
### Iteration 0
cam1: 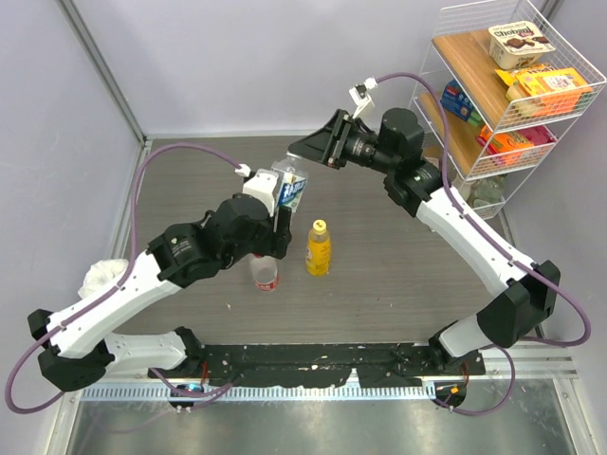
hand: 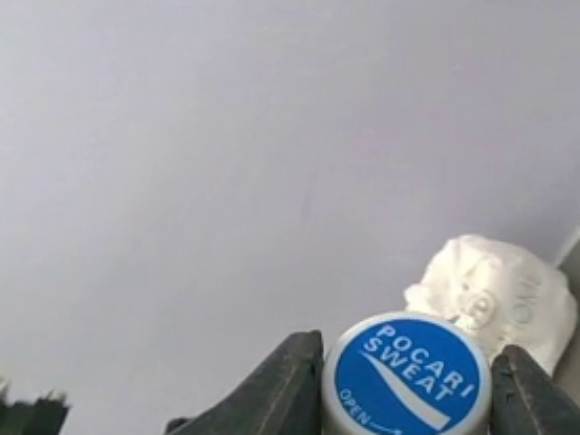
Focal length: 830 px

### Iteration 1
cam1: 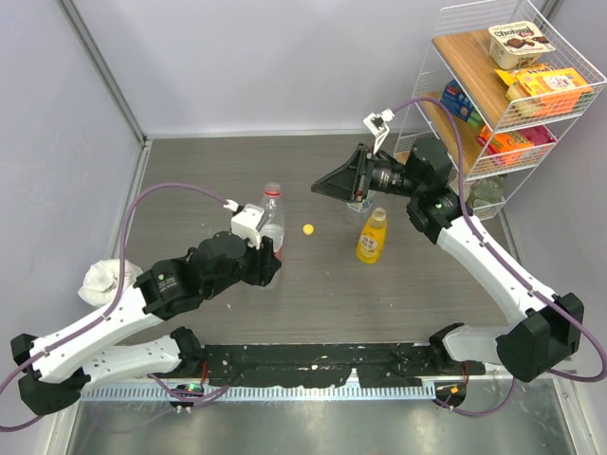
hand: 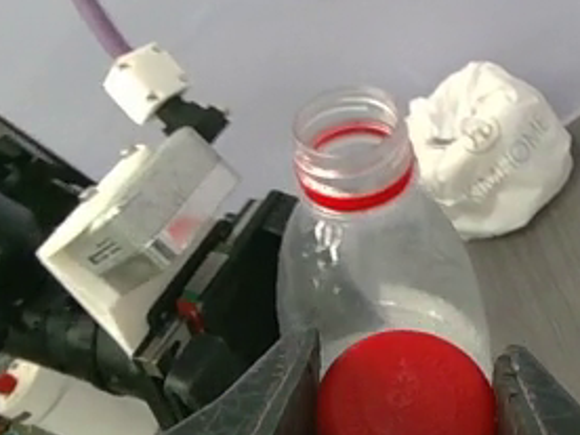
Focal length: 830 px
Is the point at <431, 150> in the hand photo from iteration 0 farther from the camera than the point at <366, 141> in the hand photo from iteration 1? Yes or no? yes
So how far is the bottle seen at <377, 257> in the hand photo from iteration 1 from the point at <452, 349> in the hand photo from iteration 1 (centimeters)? 8.3 cm
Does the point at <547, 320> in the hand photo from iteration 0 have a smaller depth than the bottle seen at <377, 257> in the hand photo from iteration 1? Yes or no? no
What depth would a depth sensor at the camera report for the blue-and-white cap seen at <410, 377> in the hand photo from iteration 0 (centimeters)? 13.2 cm
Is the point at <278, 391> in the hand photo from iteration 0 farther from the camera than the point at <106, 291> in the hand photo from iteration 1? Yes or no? no
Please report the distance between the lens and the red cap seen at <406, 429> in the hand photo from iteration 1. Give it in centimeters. 12.8 cm
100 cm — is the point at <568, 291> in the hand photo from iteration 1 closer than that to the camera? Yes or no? yes
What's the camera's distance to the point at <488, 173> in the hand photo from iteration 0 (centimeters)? 78.1 cm
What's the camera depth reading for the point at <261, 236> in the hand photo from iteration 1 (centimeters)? 30.9 cm
